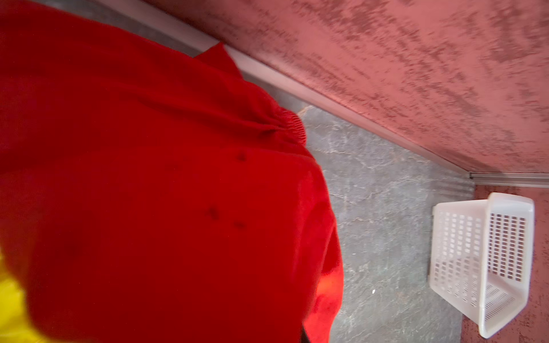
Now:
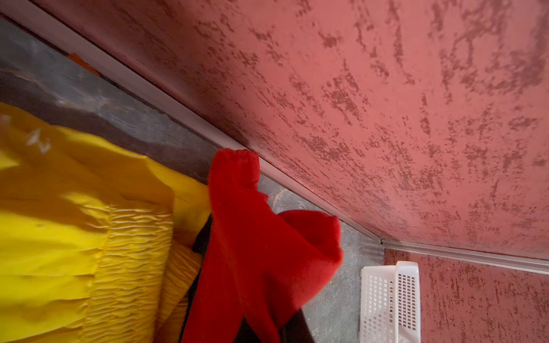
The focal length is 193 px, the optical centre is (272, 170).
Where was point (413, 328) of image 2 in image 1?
[516, 279]
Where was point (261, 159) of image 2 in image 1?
[272, 70]
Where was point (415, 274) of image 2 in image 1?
[527, 214]
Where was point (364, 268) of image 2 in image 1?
[437, 205]
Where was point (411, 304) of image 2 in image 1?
[515, 251]
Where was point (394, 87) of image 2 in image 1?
out of view
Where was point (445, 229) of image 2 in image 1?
out of view
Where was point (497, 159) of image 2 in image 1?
out of view
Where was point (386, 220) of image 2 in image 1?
[474, 138]
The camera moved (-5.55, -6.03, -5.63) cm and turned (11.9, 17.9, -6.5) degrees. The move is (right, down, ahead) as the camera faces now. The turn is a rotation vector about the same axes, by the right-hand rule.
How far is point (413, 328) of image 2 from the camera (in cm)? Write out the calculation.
Match in image 1: (516, 279)
Lens distortion: small, but non-square pixels can throw off triangulation
Depth ≈ 68.5 cm
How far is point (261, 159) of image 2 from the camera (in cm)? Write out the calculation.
Match in image 1: (272, 70)
Lens distortion: small, but non-square pixels can throw off triangulation
Depth ≈ 33.5 cm
